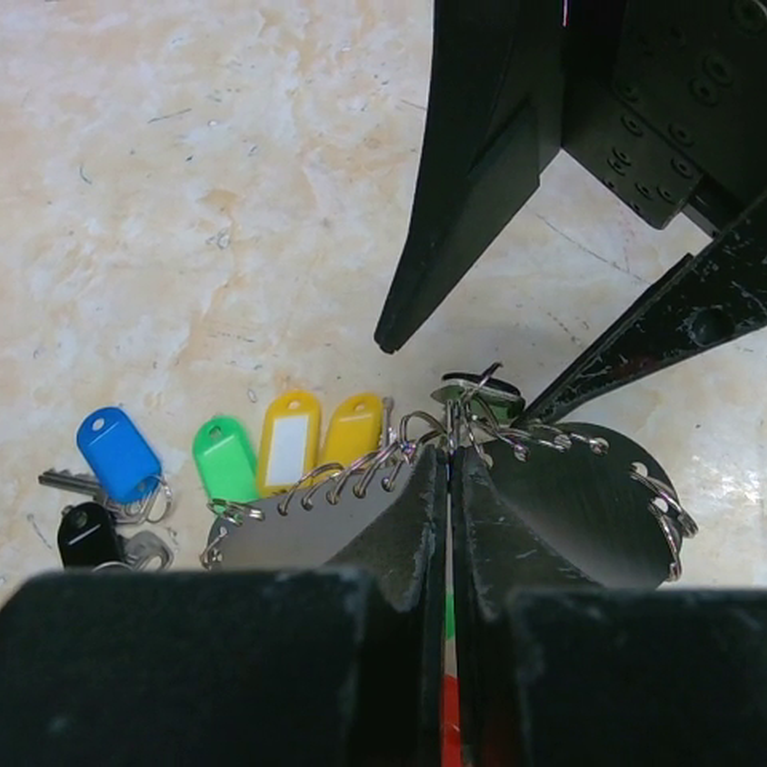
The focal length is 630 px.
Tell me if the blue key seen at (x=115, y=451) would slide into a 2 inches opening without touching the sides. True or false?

True.

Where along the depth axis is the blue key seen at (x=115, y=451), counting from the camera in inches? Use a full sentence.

In this image, the depth of the blue key seen at (x=115, y=451) is roughly 9.6 inches.

